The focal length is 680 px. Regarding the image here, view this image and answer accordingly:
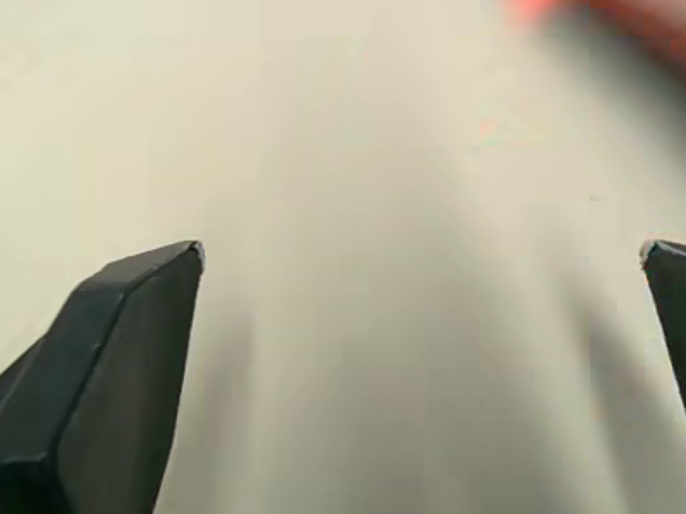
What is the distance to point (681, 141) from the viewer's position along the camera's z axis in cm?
16.1

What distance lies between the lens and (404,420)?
5.16 inches

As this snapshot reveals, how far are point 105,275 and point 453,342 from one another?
8.0 cm

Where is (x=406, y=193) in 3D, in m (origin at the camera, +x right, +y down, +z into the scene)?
(0.015, -0.015, 0.163)

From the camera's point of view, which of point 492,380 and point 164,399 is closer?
point 164,399

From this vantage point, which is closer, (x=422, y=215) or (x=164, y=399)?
(x=164, y=399)

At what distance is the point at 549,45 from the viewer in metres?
0.182

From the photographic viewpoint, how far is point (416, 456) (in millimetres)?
126

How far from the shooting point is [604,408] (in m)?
0.130

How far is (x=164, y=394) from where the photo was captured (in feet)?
0.285

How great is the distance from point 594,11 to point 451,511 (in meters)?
0.135

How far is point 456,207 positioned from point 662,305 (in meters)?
0.068

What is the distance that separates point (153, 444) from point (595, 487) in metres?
0.079

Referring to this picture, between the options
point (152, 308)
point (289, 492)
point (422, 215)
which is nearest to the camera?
point (152, 308)

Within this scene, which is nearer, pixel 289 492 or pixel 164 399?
pixel 164 399

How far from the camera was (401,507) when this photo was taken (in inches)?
4.74

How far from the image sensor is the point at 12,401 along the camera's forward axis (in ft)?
0.210

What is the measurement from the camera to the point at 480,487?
122mm

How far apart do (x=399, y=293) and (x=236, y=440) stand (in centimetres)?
4.6

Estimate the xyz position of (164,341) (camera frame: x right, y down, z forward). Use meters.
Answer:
(-0.023, 0.011, 0.087)

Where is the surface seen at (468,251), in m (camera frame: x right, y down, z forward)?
(0.029, -0.001, 0.155)

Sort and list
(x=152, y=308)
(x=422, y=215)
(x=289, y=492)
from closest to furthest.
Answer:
(x=152, y=308) < (x=289, y=492) < (x=422, y=215)
